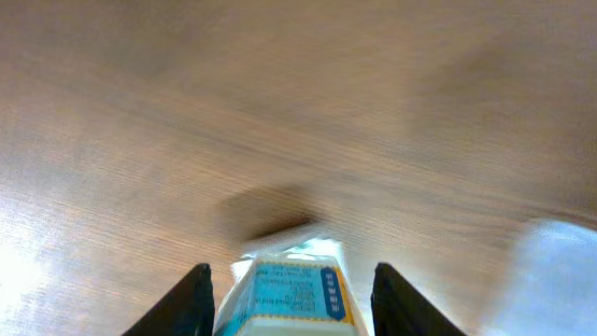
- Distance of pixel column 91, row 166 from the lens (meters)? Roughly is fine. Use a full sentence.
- Along the camera's viewing axis, pixel column 91, row 166 is 0.20 m out.
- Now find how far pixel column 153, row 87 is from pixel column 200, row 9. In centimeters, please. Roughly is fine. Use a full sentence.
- The straight-line distance between pixel column 200, row 9 and pixel column 153, row 87 is 5 cm.
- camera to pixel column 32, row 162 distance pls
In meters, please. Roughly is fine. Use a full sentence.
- The distance between the lens and pixel column 32, row 162 is 0.20 m.
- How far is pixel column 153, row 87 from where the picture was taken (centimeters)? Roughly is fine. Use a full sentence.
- The depth of pixel column 153, row 87 is 20 cm.
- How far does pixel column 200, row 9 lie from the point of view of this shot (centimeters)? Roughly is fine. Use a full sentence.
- Pixel column 200, row 9 sits 19 cm from the camera.
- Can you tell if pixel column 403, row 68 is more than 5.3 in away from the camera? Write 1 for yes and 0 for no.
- 1
